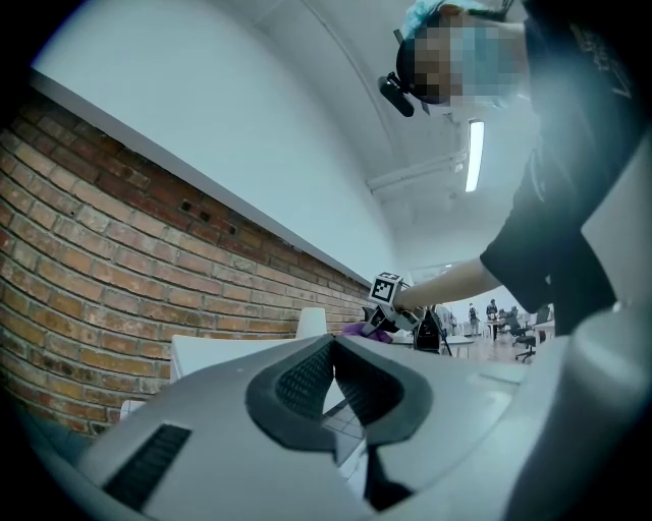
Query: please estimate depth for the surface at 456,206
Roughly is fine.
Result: Roughly 2.5 m.
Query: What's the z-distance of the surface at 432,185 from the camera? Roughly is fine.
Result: Roughly 2.2 m.
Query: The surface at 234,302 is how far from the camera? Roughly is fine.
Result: Roughly 0.5 m.
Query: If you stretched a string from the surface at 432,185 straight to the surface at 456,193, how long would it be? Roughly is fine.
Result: Roughly 0.6 m.
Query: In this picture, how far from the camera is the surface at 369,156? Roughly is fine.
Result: Roughly 1.9 m.
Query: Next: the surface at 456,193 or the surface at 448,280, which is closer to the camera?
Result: The surface at 448,280.
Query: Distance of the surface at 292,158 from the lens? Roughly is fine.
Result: Roughly 0.7 m.
